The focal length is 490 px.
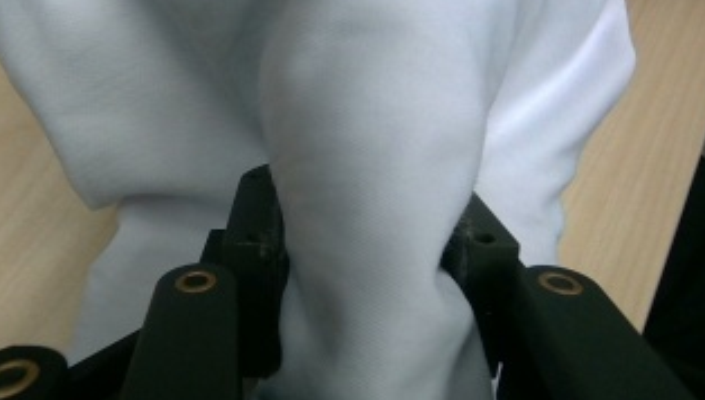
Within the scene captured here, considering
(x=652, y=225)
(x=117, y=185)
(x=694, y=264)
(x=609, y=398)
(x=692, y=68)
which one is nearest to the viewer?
(x=609, y=398)

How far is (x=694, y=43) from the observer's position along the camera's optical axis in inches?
10.28

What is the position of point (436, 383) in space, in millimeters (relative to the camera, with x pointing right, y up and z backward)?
(12, -26, -72)

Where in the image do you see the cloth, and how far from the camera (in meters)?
[369,183], 0.068 meters

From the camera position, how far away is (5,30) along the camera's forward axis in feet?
0.294

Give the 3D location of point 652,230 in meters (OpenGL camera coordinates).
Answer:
(0.129, -0.013, -0.224)

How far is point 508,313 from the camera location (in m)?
0.076

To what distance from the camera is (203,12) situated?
0.297 ft

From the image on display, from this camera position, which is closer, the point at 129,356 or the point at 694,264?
the point at 129,356

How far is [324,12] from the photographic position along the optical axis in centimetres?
6.9

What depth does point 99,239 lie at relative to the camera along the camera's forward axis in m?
0.164

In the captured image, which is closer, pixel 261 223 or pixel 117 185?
pixel 261 223

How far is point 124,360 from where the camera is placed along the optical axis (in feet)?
0.220

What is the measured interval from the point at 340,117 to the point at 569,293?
4.1 centimetres

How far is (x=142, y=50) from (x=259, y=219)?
1.83 inches

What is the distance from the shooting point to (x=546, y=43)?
0.120 m

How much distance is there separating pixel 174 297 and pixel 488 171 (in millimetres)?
82

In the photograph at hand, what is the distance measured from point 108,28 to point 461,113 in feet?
0.240
